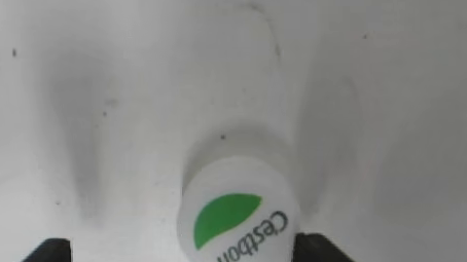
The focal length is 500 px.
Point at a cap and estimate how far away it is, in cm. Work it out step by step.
Position in the image: (239, 219)
Opposite edges: (178, 216), (298, 225)
Size in pixels = sqrt((298 - 178)**2 + (225 - 216)**2) = 120 px
Real size ~ 2.8 cm
Depth = focal length * real size / size in pixels = 500 * 2.8 / 120 = 11.7 cm
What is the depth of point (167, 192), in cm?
13.2
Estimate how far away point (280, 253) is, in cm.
12.1
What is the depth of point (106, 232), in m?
0.139
